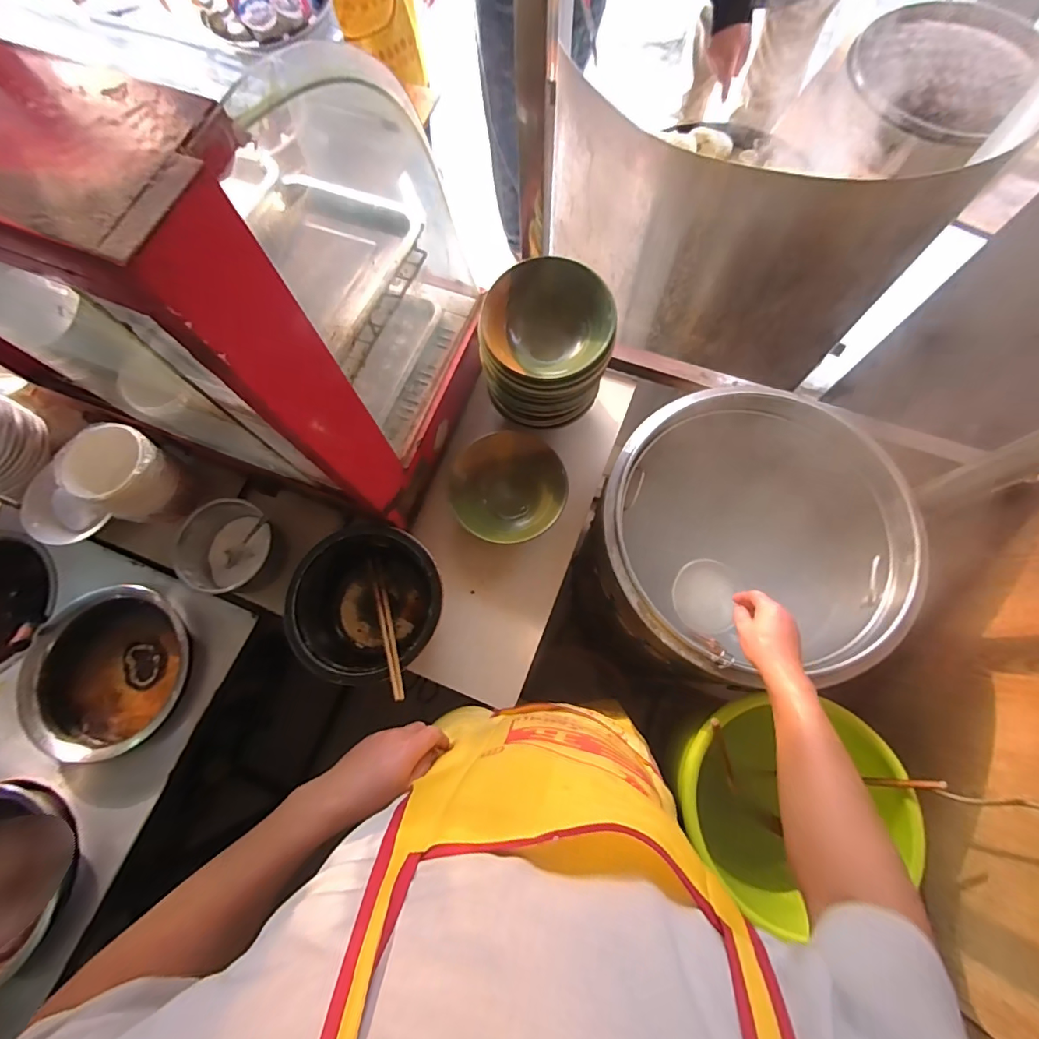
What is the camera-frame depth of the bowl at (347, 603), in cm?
74.3
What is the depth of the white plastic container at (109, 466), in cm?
75.8
